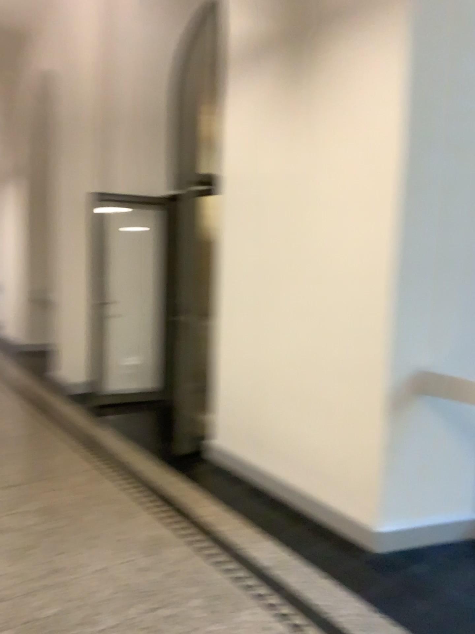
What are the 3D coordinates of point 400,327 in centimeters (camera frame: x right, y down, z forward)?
(81, 6, 265)

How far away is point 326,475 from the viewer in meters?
3.02

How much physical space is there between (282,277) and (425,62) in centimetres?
139

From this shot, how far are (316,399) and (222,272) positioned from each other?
124 cm

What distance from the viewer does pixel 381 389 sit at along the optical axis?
8.93 ft

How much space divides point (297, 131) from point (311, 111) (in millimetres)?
149

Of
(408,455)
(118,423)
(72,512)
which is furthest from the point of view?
(118,423)

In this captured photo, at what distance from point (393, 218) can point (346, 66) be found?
2.90ft

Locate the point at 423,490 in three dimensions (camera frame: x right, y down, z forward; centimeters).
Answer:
(99, 94, 285)

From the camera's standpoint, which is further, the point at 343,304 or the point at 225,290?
the point at 225,290

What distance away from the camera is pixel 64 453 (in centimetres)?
396

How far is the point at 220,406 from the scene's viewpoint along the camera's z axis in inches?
152

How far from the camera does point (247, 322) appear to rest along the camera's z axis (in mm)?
3602

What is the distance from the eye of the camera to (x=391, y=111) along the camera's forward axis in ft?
8.55

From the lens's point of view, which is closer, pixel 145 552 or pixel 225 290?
pixel 145 552

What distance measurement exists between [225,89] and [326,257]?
5.25 feet

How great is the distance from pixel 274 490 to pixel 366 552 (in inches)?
30.5

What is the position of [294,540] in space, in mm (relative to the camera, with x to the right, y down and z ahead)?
(297, 1192, 2809)

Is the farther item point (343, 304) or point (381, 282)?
point (343, 304)

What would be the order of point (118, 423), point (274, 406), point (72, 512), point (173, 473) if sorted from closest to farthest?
point (72, 512), point (274, 406), point (173, 473), point (118, 423)

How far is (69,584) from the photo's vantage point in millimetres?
2375

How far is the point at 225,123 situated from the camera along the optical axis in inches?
146

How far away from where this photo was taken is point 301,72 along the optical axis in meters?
3.08
